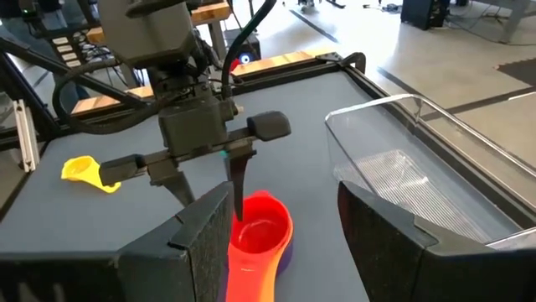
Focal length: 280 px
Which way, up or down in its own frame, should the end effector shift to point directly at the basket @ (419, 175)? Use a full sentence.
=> In the tool frame, pointing straight at the basket @ (419, 175) requires the gripper to move down.
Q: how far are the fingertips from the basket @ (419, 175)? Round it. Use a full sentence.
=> From the fingertips, the distance to the basket @ (419, 175) comes to 37 centimetres.
